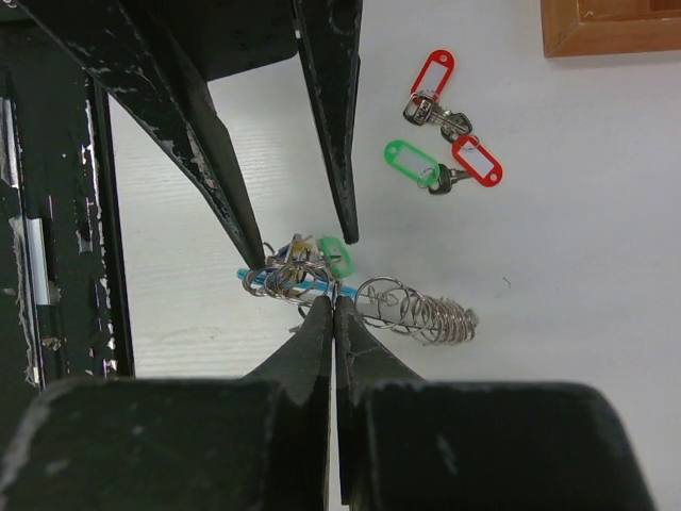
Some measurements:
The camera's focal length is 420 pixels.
Which is the closer of the two, point (627, 128) or point (132, 407)? point (132, 407)
Estimate, in the real 3D scene, the distance from point (627, 128) to point (443, 244). Round it. Spell it out. eighteen centimetres
Distance of point (443, 244) from the lens? Round it. Spell it out. thirty-three centimetres
depth from camera for point (407, 296)
Round it. Spell it out. thirty-three centimetres
What depth would a depth sensor at the camera report for point (108, 273)? Round it. Spell it out. thirty-three centimetres
Estimate, in the real 3D scene, the distance from point (120, 336) to point (407, 296). Round it. Spell it out. twenty-three centimetres
What's the range from the camera to point (120, 336)? Round it. Spell it out. thirty-three centimetres
For the log: distance between point (108, 273) and point (265, 166)? Round it. Spell it out. fifteen centimetres
